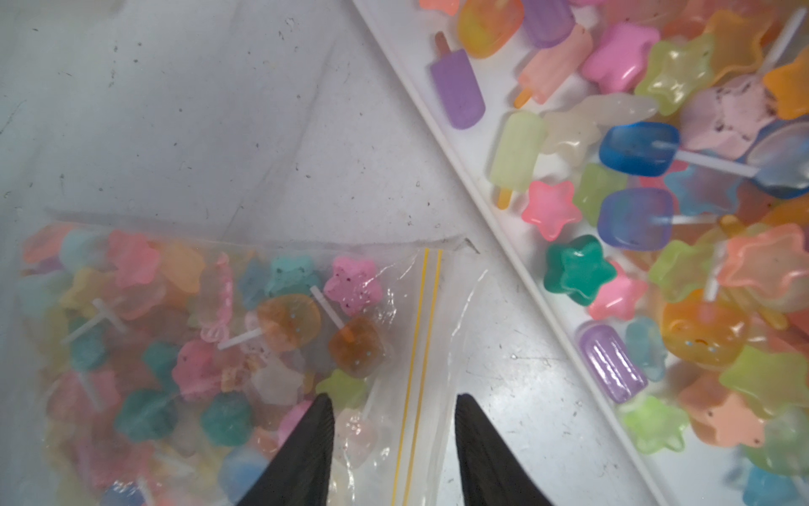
**Does the hand have to go higher or lower in its camera image to point at the yellow zip strip at <425, 248>? Use a full sentence.**
To point right at the yellow zip strip at <425, 248>, the image-frame shift for the gripper is up.

**Does the hand have to go higher or lower in its camera image to point at the white tray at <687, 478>? Use a full sentence.**
To point right at the white tray, the image-frame shift for the gripper is down.

**Estimate how far from the lens the yellow zip strip at <425, 248> is. Use a full sentence.**
The yellow zip strip at <425, 248> appears at a camera distance of 4.8 inches.

**remaining TCP advance to the ziploc bag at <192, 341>? Use a full sentence.**
For the fingertips to be even with the ziploc bag, the arm must advance 1.2 inches.

**Estimate the distance between the camera and the white tray. Use a full sentence.**
From where the picture was taken, the white tray is about 4.4 inches away.

**does the tool need to go right to center on the white tray
Write 1 for yes and 0 for no.**
1

